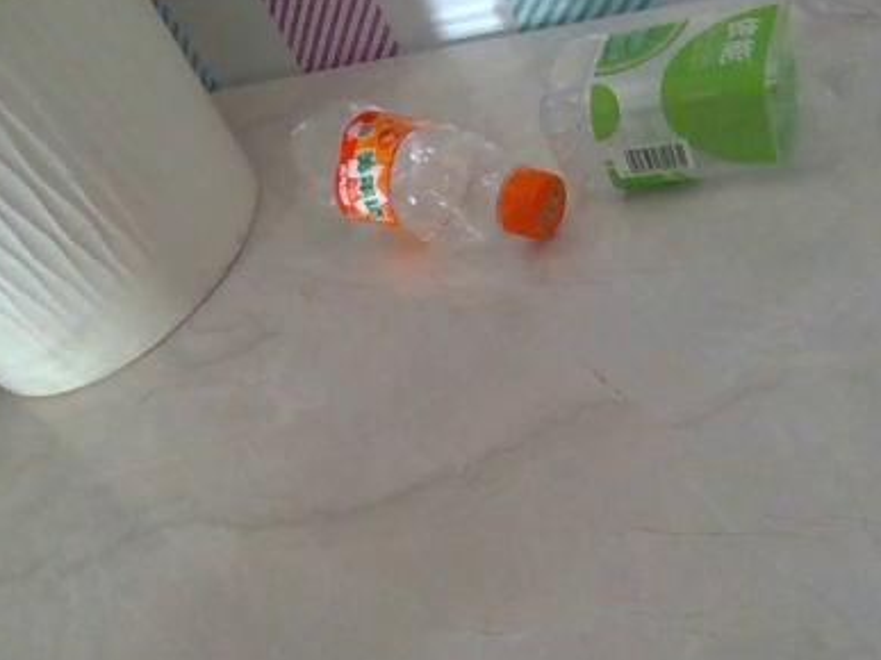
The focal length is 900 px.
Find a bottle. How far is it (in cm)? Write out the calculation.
Position in the image: (435, 180)
Edge pixels: (411, 231), (442, 126)
Size in the image = √((442 − 411)² + (231 − 126)²) = 109 px
Actual size ≈ 5.0 cm
Depth = focal length × actual size ÷ size in the image = 900 × 5.0 ÷ 109 = 41.3 cm
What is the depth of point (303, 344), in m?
0.461
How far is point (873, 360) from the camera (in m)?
0.311
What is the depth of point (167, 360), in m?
0.509
